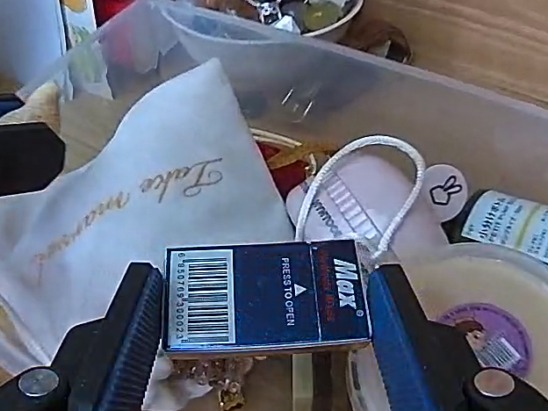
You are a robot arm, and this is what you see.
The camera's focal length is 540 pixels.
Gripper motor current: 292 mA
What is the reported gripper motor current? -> The reported gripper motor current is 292 mA.
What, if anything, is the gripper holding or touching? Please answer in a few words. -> A small dark blue Max box
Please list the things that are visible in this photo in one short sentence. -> A small dark box, a white cloth pouch, a pink rounded item, a white cord loop, a dark bottle, a round tub and a clear plastic bin are visible.
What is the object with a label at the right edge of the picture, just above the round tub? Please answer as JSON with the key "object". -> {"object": "dark bottle"}
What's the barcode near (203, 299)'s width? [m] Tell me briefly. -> Looks like 0.014 m.
